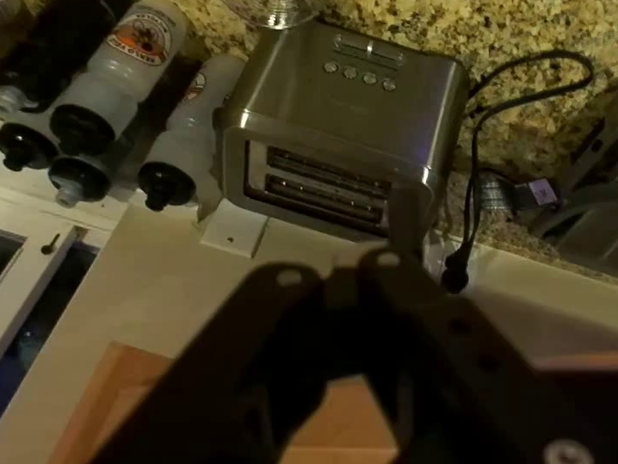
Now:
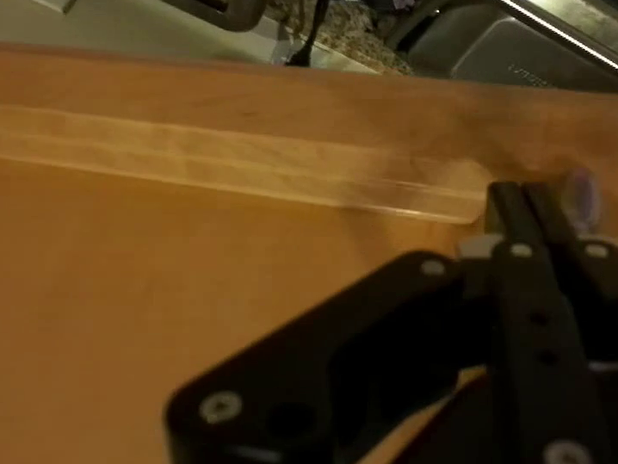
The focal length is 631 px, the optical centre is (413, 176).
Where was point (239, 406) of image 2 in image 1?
on the gripper
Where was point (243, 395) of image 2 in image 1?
on the gripper
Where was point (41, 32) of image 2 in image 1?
[236, 278]
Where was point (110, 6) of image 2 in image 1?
[287, 242]
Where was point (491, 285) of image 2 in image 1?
on the gripper
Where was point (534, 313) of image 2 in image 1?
on the gripper
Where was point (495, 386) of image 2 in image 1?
on the gripper
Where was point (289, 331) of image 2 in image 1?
on the gripper
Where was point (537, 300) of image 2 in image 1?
on the gripper
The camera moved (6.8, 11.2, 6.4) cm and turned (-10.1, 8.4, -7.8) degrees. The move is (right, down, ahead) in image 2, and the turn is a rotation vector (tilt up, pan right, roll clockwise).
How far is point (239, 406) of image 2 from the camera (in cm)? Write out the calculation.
Match in image 1: it moves with the camera, so can't triangulate
Depth by eye ≈ 8.6 cm
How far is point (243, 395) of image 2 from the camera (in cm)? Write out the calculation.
Match in image 1: it moves with the camera, so can't triangulate
Depth by eye ≈ 8.8 cm
